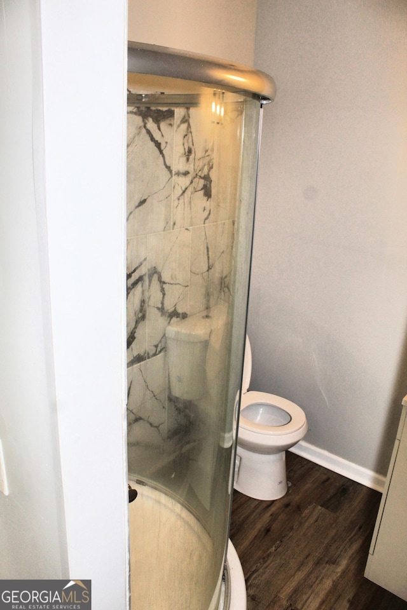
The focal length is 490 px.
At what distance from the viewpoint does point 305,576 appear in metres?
1.95

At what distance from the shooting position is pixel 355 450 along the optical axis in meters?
2.53

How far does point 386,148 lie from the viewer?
7.06 ft

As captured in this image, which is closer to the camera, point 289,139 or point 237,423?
point 237,423

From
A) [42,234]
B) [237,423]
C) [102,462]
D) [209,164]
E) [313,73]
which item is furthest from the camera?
[313,73]

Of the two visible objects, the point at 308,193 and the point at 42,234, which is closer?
the point at 42,234

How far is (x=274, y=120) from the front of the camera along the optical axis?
248 centimetres

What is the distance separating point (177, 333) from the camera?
1051 millimetres

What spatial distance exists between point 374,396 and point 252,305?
0.80m

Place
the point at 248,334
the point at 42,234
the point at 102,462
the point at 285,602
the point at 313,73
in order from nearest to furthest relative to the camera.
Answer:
the point at 42,234 → the point at 102,462 → the point at 285,602 → the point at 313,73 → the point at 248,334

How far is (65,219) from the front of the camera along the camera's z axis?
1.99 feet

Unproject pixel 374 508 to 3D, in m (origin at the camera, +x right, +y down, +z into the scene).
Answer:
(0.82, 0.97, 2.34)

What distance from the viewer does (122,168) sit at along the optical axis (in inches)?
25.1

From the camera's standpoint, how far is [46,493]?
29.6 inches

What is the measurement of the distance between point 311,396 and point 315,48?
67.6 inches

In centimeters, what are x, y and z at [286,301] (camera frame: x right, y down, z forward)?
(44, -2, 261)

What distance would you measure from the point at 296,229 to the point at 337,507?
1.37m

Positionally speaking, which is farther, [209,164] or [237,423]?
[237,423]

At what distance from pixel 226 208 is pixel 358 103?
146 centimetres

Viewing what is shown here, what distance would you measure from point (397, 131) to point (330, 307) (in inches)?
33.8

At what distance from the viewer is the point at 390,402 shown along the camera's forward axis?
7.74ft

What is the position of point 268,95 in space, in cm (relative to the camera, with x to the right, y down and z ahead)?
(14, -46, 107)

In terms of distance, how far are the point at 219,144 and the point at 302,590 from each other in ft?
5.63
